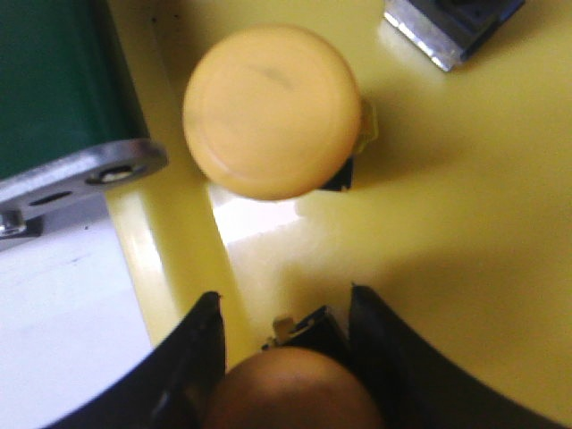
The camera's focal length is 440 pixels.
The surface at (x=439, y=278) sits 6.2 inches from the camera.
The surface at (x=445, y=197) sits 6.2 inches from the camera.
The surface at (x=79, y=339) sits 7.2 inches from the camera.
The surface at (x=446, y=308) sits 6.2 inches from the camera.
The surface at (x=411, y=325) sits 6.3 inches from the camera.
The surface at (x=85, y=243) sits 7.2 inches from the camera.
